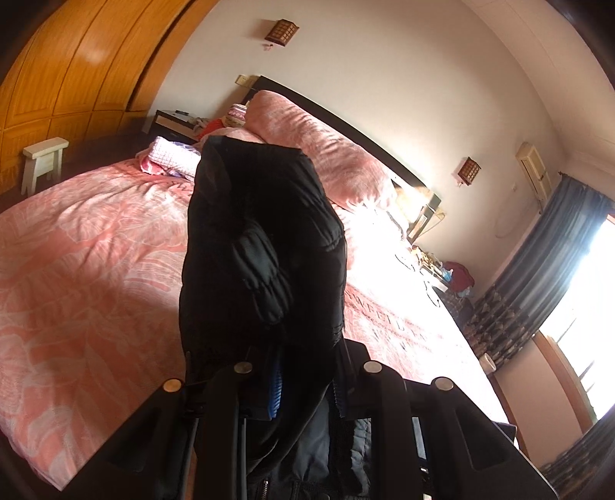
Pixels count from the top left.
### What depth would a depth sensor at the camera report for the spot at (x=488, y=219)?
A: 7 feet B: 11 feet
A

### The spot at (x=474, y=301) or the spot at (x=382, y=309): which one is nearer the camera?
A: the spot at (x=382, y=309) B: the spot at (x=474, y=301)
A

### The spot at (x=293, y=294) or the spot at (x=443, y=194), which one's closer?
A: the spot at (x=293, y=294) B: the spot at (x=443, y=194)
A

